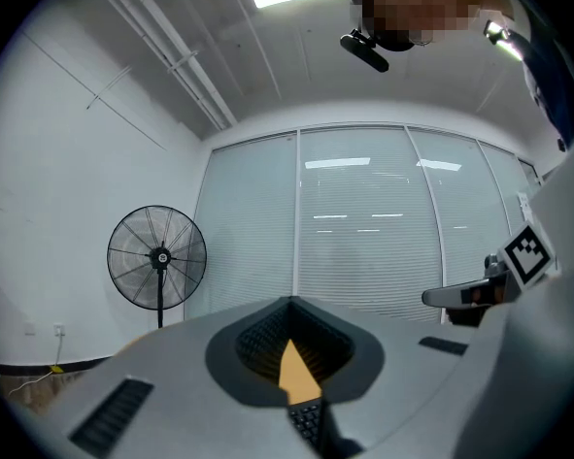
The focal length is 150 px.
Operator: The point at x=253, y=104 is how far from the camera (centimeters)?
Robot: 157.3 centimeters
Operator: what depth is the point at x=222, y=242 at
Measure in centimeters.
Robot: 120.1 centimeters
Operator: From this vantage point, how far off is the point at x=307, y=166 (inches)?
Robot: 46.2 inches
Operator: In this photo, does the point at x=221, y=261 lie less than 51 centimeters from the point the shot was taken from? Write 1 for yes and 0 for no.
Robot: 0
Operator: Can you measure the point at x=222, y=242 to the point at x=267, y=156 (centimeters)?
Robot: 89.4 centimeters
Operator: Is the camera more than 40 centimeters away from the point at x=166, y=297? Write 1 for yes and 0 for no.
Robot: 1
